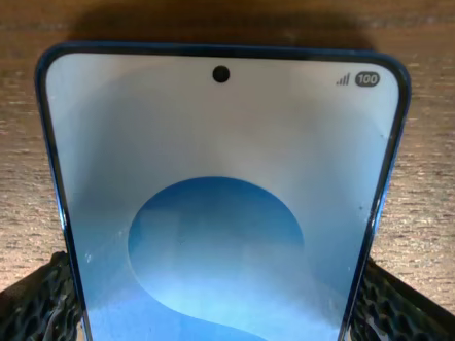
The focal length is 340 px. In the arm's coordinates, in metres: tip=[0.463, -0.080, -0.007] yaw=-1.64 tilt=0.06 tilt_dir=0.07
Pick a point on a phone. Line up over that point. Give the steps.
Phone: pixel (223, 144)
Going straight down, the gripper lands at: (219, 274)
Offset right in the picture ≈ 0.001 m
Offset up in the picture ≈ 0.043 m
Picture right, in the arm's axes = (cos(yaw), sin(yaw)) = (cos(-1.64), sin(-1.64)) = (-0.069, -0.998)
Picture up, in the arm's axes = (-sin(yaw), cos(yaw)) = (0.998, -0.069)
Move = offset right × picture right + offset up × picture up = 0.001 × (-0.069, -0.998) + 0.043 × (0.998, -0.069) = (0.043, -0.004) m
Target = tip + move = (0.463, -0.080) + (0.043, -0.004) = (0.506, -0.084) m
Distance to move = √(0.043² + (-0.004)²) = 0.043 m
Lined up already (within 0.02 m)? 0.043 ≥ 0.02, so no
